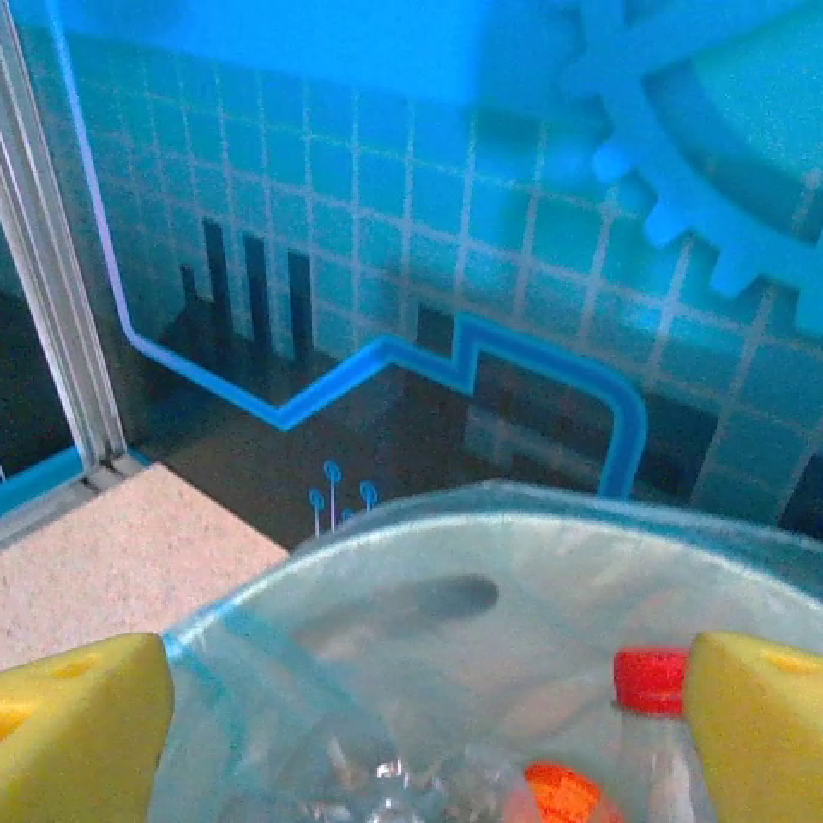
The orange cap at (561, 791), left or right of the fingertips, and how much?
right: 5.8 cm
vertical distance from gripper axis to the orange cap at (561, 791) (end-effector frame)?
down: 19.1 cm
Is the bin at (434, 583) beyond where the jaws end up after a 8 cm advance along their pointing direction?
yes
Determine the axial distance between the fingertips and the orange cap at (561, 791).
11.3 cm
